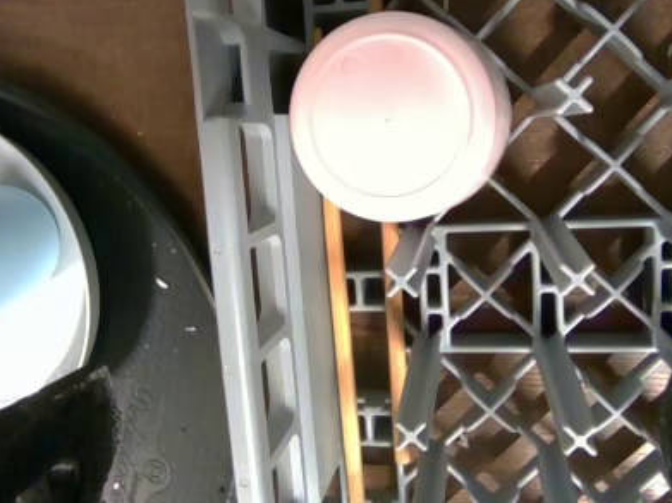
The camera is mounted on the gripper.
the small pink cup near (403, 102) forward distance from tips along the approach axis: 0.08 m
